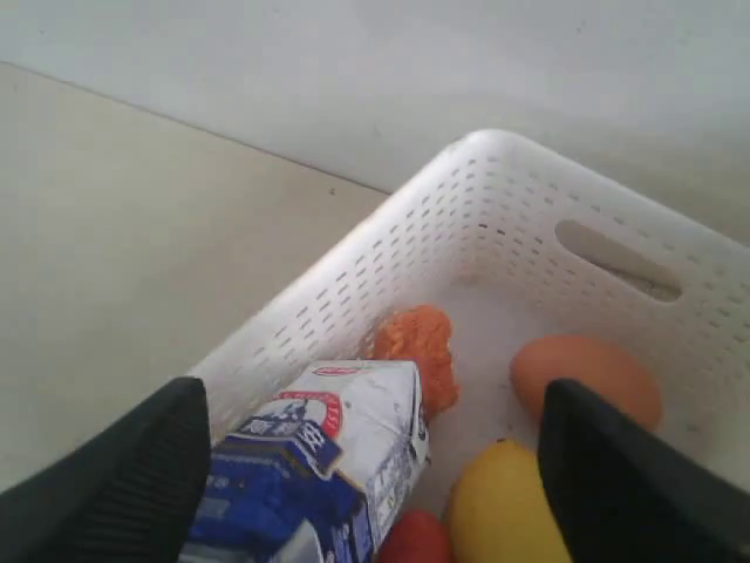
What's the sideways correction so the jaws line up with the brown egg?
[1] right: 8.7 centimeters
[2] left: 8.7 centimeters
[1]

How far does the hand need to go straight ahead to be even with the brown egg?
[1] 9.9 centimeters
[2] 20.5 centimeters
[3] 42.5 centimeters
[1]

